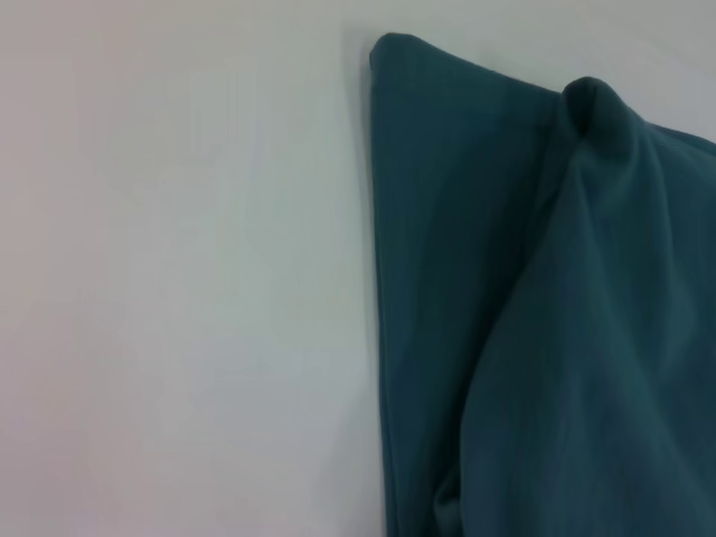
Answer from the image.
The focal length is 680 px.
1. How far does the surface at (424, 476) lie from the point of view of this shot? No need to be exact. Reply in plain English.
It's 21 centimeters away.
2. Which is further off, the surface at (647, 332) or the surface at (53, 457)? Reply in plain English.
It's the surface at (647, 332).
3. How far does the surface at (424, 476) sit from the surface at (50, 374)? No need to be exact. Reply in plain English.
My estimate is 11 centimeters.
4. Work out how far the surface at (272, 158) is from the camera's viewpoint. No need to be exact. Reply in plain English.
23 centimeters, roughly.
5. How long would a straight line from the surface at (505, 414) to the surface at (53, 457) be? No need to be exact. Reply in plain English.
My estimate is 13 centimeters.
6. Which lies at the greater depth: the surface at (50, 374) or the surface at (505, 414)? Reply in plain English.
The surface at (505, 414).
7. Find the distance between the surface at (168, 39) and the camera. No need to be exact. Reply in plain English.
23 centimeters.
